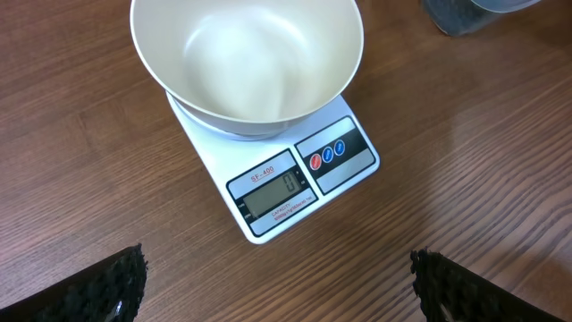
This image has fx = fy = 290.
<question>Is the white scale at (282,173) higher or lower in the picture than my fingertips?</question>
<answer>higher</answer>
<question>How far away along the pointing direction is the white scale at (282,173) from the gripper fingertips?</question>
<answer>16.3 cm</answer>
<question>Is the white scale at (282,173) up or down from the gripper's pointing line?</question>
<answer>down</answer>
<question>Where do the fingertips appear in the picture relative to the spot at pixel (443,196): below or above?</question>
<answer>below</answer>
